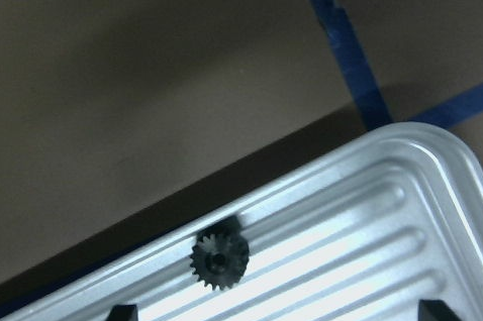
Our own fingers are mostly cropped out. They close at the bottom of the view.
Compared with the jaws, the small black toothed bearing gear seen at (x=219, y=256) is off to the left.
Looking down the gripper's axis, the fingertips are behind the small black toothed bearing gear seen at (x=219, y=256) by 2.1 cm.
